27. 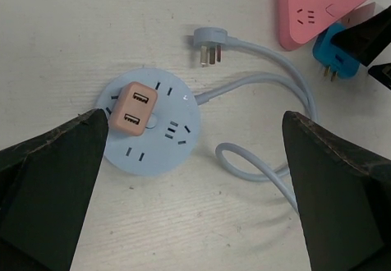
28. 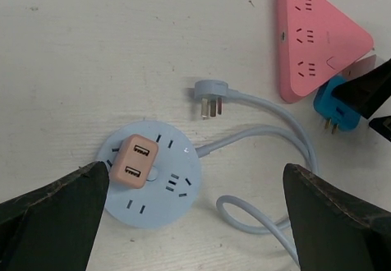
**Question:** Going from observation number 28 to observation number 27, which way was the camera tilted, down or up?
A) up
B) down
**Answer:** B

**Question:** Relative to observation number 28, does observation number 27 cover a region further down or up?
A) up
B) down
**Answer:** B

